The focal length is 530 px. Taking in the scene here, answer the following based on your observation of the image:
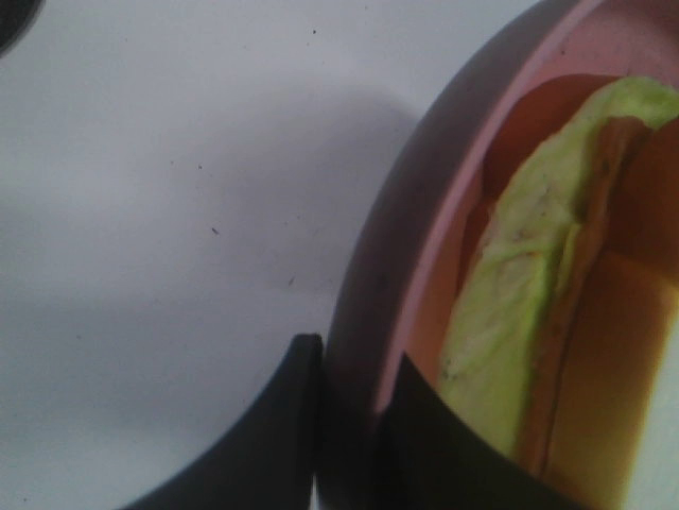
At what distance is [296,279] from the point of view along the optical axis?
27.8 centimetres

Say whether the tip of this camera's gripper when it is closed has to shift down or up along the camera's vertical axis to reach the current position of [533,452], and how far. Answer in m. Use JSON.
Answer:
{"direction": "down", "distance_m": 0.021}

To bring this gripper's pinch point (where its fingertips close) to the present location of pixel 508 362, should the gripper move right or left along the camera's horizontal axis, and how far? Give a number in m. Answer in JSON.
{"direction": "right", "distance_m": 0.040}

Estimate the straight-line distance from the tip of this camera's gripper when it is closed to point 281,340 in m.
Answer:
0.169

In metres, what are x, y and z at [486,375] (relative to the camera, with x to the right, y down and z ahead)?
(0.035, 0.033, 0.125)

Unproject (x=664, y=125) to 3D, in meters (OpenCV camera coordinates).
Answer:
(0.076, -0.025, 0.125)

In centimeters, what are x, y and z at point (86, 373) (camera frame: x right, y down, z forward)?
(-10.6, 5.8, 22.6)

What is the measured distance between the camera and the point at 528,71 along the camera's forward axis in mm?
90

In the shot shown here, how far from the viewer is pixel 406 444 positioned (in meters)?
0.074

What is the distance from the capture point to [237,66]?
0.224 m

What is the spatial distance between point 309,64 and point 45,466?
0.210m

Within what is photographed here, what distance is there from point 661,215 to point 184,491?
0.107 m

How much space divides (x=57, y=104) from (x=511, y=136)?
15.7 centimetres

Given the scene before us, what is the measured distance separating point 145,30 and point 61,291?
0.106 meters

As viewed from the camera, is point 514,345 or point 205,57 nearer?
point 514,345

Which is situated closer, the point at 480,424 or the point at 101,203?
the point at 480,424

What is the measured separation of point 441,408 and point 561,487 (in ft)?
0.212

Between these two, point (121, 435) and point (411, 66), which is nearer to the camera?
point (121, 435)

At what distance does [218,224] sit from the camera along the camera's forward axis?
0.241 metres

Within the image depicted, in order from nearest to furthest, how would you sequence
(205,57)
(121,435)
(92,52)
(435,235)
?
1. (435,235)
2. (92,52)
3. (205,57)
4. (121,435)

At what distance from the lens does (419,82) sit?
0.288 m

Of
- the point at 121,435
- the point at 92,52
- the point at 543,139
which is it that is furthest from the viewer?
the point at 121,435

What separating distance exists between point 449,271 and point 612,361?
1.55 inches

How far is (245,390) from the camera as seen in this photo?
28.0 centimetres

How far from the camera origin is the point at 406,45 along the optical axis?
0.902 ft

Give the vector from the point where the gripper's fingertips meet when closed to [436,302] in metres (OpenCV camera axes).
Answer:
(0.023, -0.015, 0.004)

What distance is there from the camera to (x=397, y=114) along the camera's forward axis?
285mm
